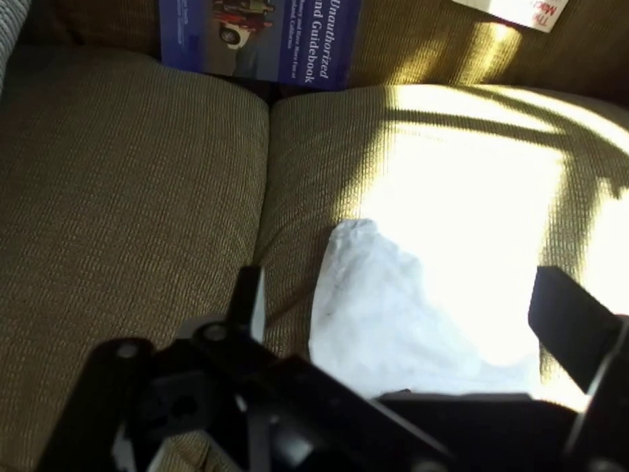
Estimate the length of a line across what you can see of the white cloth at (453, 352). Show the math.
True size ≈ 18.9 cm
Edges: (317, 283), (533, 393)
Apparent size = √((533 - 317)² + (393 - 283)²) = 242 px
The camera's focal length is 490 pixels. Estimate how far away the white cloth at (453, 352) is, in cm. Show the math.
Depth = focal length × true size / apparent size = 490 × 18.9 / 242 = 38.3 cm
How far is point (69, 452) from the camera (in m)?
0.080
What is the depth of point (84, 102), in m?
0.510
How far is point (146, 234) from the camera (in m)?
0.433
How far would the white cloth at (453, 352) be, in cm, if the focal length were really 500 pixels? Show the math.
Depth = focal length × true size / apparent size = 500 × 18.9 / 242 = 39.0 cm
